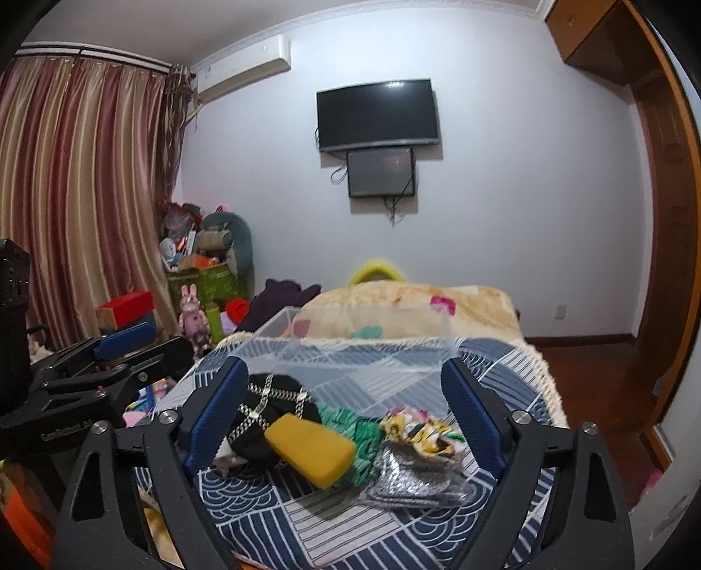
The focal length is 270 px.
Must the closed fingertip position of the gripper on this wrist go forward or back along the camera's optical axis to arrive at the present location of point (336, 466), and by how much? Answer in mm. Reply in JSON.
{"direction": "forward", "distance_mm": 30}

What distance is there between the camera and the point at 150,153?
59.27 inches

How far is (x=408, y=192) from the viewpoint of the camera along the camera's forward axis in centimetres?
143.6

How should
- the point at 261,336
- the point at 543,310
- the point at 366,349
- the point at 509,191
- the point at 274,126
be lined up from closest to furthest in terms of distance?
1. the point at 261,336
2. the point at 366,349
3. the point at 509,191
4. the point at 543,310
5. the point at 274,126

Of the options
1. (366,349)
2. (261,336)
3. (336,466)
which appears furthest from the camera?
(366,349)

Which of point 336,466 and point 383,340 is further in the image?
point 383,340

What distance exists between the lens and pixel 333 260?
1761 mm

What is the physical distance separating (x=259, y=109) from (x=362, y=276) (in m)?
1.437

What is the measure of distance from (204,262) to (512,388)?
1734mm

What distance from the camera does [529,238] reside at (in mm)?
1349

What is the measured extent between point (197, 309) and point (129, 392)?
1146 millimetres

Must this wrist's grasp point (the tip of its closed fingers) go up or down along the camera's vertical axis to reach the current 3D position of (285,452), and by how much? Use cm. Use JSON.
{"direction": "down", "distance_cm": 8.2}

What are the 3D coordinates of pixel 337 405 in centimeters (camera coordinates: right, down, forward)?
(-0.6, 12.6, 28.1)

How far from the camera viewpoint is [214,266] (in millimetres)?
1611

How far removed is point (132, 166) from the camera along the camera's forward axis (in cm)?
131.9

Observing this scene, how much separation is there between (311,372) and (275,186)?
1.714 meters

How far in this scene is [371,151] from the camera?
142.3cm

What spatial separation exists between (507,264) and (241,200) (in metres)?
1.870

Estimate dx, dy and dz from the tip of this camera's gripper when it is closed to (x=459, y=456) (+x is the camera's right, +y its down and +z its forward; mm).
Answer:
(85, 85, 30)

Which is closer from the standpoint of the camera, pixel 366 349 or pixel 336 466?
pixel 336 466

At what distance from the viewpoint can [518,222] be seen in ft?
4.417

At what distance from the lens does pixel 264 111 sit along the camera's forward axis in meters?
1.583

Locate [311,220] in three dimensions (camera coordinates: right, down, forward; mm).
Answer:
(-204, -459, 1726)

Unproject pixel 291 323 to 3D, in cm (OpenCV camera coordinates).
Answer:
(-8.5, 5.4, 44.4)

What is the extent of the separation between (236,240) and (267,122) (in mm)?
887

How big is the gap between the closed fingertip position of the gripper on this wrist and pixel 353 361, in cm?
27.7

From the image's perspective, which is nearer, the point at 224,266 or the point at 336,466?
the point at 336,466
